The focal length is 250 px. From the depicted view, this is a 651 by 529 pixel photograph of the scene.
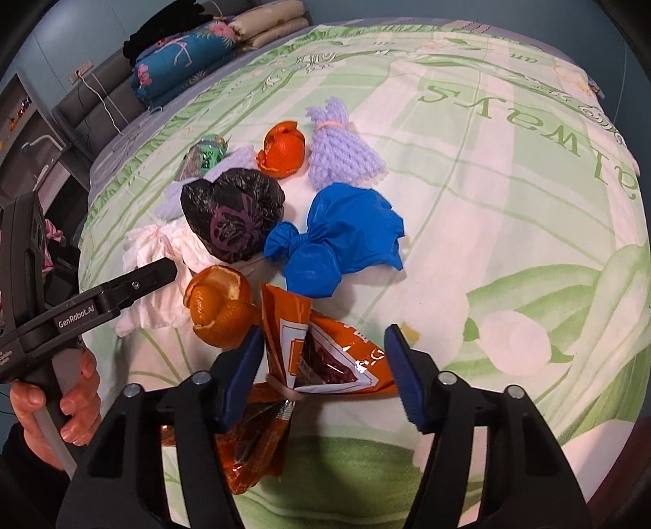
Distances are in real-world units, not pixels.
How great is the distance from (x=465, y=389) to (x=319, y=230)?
11.5 centimetres

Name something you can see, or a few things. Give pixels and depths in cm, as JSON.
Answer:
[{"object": "black bag", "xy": [232, 216], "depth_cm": 15.0}, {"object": "orange peel", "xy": [220, 309], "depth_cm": 14.3}, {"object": "blue bag", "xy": [342, 240], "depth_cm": 14.4}, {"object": "orange snack wrapper", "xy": [326, 358], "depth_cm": 12.6}]

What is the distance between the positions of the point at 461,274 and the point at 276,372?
12.3 cm

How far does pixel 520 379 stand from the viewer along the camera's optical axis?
0.10m

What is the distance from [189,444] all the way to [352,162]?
0.21 m

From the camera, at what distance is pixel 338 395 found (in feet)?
0.41

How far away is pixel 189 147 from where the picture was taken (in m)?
0.39

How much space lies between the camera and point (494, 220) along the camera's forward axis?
0.497ft

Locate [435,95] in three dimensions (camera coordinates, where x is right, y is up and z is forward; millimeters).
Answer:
(143, 220, 246)

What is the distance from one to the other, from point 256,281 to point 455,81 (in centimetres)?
36.9

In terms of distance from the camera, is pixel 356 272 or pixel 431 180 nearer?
pixel 356 272

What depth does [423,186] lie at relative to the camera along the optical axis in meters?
0.19

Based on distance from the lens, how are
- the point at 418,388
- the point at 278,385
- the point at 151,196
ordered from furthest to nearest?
the point at 151,196, the point at 278,385, the point at 418,388

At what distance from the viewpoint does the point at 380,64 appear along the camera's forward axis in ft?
1.09

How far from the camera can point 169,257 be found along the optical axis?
0.17m

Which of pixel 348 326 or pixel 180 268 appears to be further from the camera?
pixel 180 268

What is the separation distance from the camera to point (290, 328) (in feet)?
0.36

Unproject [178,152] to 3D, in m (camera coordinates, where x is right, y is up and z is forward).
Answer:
(-0.293, 0.223, 0.401)
